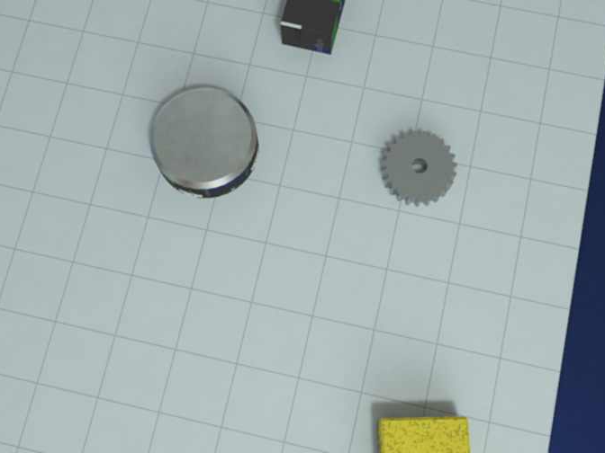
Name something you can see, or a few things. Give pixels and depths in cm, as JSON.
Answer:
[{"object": "can", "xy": [204, 142], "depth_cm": 65.9}, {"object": "gear", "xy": [423, 156], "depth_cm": 67.3}]

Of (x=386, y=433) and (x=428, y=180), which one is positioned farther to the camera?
(x=428, y=180)

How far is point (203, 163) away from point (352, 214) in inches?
4.96

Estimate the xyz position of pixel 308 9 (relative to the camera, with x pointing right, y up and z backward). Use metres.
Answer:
(0.005, 0.176, -0.683)

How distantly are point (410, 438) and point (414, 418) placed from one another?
0.57 inches

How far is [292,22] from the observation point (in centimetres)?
68.0

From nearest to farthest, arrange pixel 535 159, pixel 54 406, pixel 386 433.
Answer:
pixel 386 433, pixel 54 406, pixel 535 159

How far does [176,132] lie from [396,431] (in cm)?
28.3

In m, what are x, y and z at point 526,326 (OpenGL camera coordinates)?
(0.173, -0.078, -0.656)

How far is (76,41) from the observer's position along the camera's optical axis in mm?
719

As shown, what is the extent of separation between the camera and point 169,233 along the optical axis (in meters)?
0.677

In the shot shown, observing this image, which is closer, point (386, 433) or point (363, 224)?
point (386, 433)

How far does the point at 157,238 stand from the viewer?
676 mm

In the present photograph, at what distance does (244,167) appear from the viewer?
2.155 feet

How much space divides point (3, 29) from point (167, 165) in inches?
8.21

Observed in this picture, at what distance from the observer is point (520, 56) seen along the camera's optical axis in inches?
27.99

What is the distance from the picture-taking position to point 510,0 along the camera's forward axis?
2.374 feet

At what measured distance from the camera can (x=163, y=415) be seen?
643mm
